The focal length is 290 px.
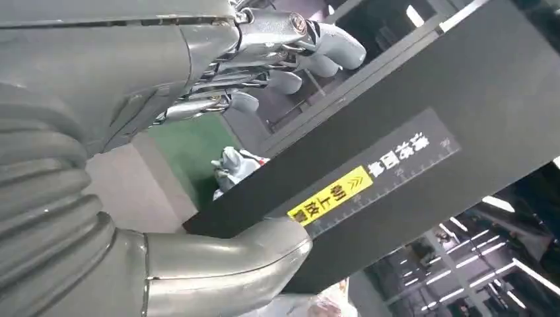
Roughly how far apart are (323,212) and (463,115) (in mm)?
176

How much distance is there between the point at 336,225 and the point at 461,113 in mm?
174

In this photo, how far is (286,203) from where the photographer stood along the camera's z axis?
0.34 metres

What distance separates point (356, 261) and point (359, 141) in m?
0.13

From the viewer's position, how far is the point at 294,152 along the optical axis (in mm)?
333

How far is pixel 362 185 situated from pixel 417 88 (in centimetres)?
11.5

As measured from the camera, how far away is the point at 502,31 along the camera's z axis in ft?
0.90

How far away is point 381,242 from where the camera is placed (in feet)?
1.02

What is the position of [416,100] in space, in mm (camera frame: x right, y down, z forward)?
(142, -63, 295)

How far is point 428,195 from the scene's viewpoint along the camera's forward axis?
0.30m

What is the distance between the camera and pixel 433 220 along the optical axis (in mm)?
297

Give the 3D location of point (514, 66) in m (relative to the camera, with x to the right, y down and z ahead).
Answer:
(0.228, -0.091, 0.275)

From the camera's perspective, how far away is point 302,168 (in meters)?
0.33

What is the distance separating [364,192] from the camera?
313mm

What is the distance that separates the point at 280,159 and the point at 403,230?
0.510 feet

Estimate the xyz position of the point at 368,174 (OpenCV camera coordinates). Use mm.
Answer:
(97, 15, 311)

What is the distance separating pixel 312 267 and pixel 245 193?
0.12m

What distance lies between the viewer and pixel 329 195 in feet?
1.06
